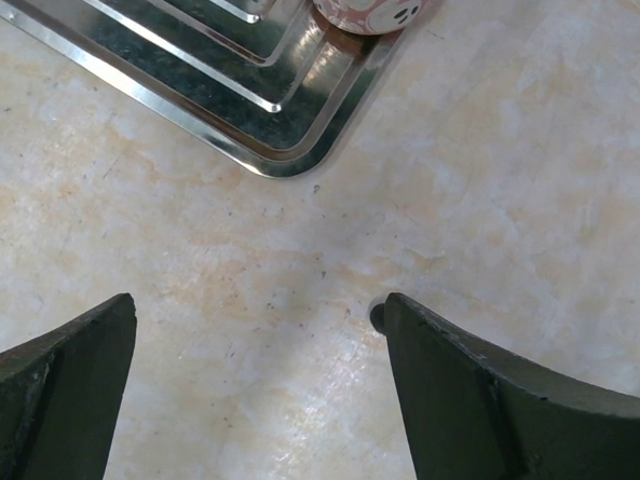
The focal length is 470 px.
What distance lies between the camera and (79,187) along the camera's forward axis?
305mm

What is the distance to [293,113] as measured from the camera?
1.022 feet

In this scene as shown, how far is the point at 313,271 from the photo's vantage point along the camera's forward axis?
12.29 inches

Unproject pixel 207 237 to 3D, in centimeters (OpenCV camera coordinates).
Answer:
(-7.6, -0.1, 30.9)

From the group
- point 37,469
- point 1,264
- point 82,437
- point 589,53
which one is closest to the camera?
point 37,469

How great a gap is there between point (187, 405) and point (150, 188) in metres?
0.15

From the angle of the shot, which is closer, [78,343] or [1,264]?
[78,343]

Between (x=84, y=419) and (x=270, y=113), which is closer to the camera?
(x=84, y=419)

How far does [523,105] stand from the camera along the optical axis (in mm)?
320

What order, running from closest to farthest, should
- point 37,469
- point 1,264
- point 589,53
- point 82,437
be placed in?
point 37,469
point 82,437
point 1,264
point 589,53

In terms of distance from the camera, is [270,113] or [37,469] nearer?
[37,469]

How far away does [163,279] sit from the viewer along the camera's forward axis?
30.7 cm

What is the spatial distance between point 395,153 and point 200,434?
22.9cm

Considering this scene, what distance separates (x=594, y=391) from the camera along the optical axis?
0.08 metres

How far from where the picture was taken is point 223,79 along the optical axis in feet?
1.02

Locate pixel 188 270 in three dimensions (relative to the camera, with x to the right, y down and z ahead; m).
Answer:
(-0.089, 0.020, 0.308)

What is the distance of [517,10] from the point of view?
32.0cm

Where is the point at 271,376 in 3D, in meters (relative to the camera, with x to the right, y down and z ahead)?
(-0.033, 0.092, 0.310)

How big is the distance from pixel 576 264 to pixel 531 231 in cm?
3.6

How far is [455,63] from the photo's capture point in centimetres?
31.8

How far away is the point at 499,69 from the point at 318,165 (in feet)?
0.44

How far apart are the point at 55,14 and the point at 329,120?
20.5 cm

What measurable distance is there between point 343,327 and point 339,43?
0.19 meters
